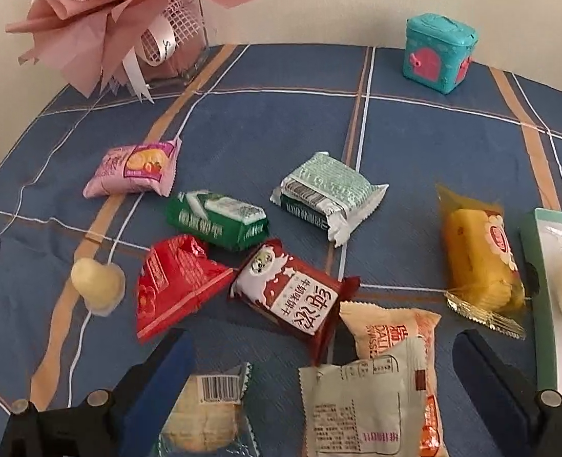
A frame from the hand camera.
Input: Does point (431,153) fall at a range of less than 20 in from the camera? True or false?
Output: True
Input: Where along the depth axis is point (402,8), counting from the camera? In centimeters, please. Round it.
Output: Estimated at 36 cm.
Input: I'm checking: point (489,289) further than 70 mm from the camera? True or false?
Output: True
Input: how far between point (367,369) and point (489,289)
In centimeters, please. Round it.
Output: Estimated: 10 cm.
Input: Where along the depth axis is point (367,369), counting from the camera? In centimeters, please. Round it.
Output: About 13 cm from the camera.
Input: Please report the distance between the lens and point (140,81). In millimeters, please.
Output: Roughly 332 mm from the viewpoint.
